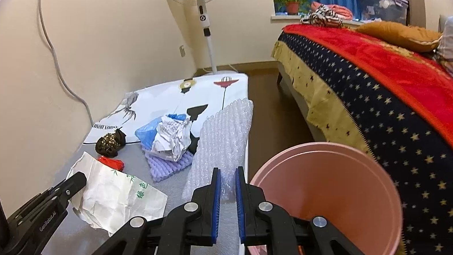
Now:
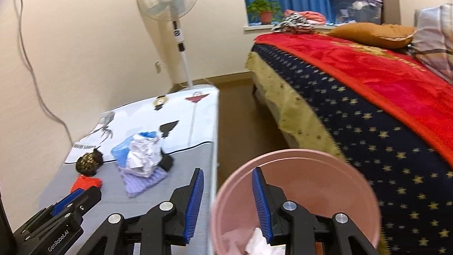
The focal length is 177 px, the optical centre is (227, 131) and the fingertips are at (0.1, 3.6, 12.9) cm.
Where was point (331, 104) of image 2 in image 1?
[365, 101]
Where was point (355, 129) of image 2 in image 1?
[388, 129]
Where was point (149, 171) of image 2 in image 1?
[178, 155]
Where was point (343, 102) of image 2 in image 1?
[378, 100]
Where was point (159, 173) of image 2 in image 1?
[188, 158]
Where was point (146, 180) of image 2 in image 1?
[174, 164]
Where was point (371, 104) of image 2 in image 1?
[404, 106]
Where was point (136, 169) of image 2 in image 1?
[163, 152]
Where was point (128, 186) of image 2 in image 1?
[153, 170]
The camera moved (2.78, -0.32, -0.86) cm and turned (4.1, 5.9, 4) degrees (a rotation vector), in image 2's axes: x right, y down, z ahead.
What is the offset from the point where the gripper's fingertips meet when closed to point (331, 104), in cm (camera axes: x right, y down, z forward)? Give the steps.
In image 1: (365, 101)
Lens distortion: too large to triangulate
Depth by eye ~ 28.8 cm
Right of the camera ~ 19.6 cm
Down from the camera ~ -4.9 cm
From the fingertips = (right, down, depth) - fingertips = (19.6, -4.9, 28.8) - (0.1, 3.6, 12.9) = (19.5, -8.5, 15.9) cm
Between the fingers? no
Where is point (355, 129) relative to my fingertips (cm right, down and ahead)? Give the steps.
In image 1: (388, 129)
Lens distortion: too large to triangulate
Depth by eye ~ 22.5 cm
Right of the camera ~ 20.3 cm
Down from the camera ~ -0.2 cm
From the fingertips = (right, down, depth) - fingertips = (20.3, -0.2, 22.5) - (0.1, 3.6, 12.9) = (20.2, -3.8, 9.6) cm
Between the fingers? no
